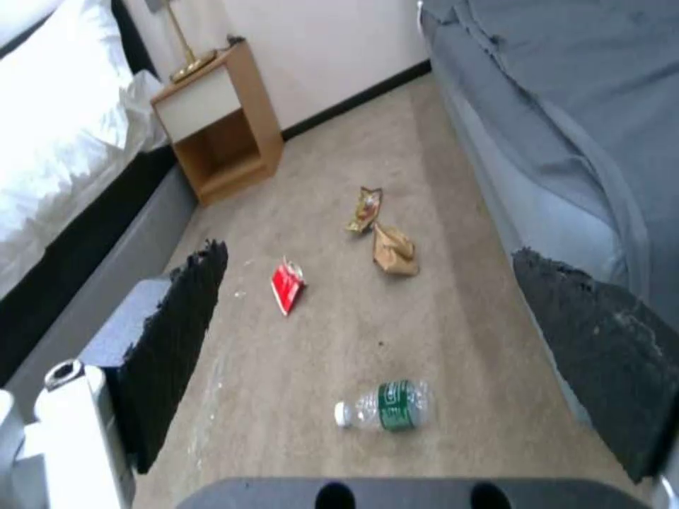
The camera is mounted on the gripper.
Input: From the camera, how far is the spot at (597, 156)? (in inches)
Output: Close to 14.3 in.
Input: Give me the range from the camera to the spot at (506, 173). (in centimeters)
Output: The spot at (506, 173) sits about 49.6 cm away.
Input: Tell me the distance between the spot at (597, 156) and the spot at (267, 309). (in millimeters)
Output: About 826 mm apart.
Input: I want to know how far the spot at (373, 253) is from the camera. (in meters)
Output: That's 0.950 m.
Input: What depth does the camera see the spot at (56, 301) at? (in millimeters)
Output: Looks like 1049 mm.
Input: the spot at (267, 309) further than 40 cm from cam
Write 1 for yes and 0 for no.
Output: 1
